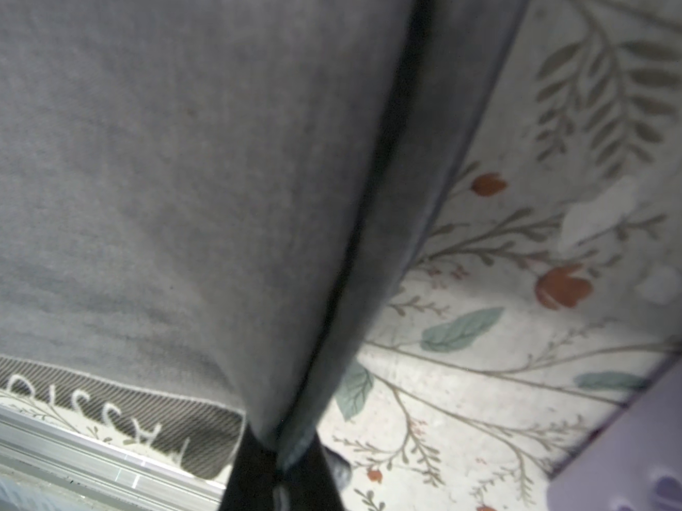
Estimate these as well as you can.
So which is further, the spot at (x=84, y=127) or the spot at (x=447, y=235)?
1. the spot at (x=84, y=127) 2. the spot at (x=447, y=235)
2
How far from the camera would you say the spot at (x=551, y=22) is?
1. 1.6 inches 2. 4.5 inches 3. 0.9 inches 4. 2.6 inches
4
How far away does the spot at (x=606, y=471) sit from the point where this was shot?
1. 1.1 inches 2. 1.8 inches 3. 2.8 inches 4. 4.4 inches
4
Next: depth of the spot at (x=76, y=486) minus depth of the spot at (x=336, y=400).
1. 1.3 inches 2. 6.2 inches 3. 2.8 inches
3
Report the depth value at the spot at (x=82, y=442).
1. 13.6 inches 2. 9.6 inches 3. 6.8 inches
3
The spot at (x=84, y=127) from the spot at (x=606, y=471), distance?
1. 26.7 inches 2. 12.7 inches 3. 6.0 inches
3
Estimate how far the spot at (x=336, y=400) lies from the spot at (x=447, y=235) in the physical scene.
1. 1.5 inches 2. 2.8 inches
2
